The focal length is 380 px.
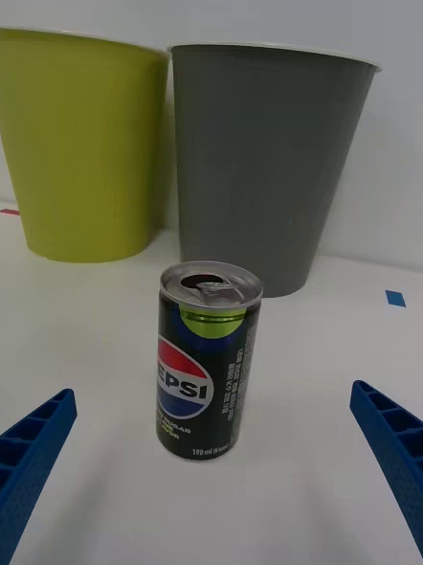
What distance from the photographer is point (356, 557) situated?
17.3cm

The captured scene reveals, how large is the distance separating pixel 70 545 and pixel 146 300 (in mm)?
233

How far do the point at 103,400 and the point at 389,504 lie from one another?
18.0cm

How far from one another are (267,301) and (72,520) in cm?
27.2

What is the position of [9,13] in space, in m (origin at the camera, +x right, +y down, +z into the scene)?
(-0.271, -0.359, 0.504)

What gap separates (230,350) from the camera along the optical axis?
0.18 metres

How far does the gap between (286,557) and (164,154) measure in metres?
0.46

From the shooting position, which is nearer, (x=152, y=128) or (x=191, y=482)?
(x=191, y=482)

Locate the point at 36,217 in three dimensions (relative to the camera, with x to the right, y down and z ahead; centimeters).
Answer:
(-19.7, -7.3, 42.3)

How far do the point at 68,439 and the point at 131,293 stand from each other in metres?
0.19

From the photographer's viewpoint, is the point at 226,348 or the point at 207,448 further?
the point at 207,448

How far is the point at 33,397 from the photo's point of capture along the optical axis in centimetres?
24.5

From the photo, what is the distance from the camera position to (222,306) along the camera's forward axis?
171 millimetres

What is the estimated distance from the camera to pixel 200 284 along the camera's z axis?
0.19 metres

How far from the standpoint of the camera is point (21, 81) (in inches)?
13.53

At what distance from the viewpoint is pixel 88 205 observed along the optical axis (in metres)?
0.41

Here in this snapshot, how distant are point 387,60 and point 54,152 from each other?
382 millimetres

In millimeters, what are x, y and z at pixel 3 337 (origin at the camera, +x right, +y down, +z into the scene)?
(-168, 45, 301)

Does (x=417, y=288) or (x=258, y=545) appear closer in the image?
(x=258, y=545)

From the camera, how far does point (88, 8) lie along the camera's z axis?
0.48 m

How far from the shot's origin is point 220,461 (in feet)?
0.70

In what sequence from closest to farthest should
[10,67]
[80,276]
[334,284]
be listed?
[10,67], [80,276], [334,284]

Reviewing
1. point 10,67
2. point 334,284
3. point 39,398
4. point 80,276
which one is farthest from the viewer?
point 334,284
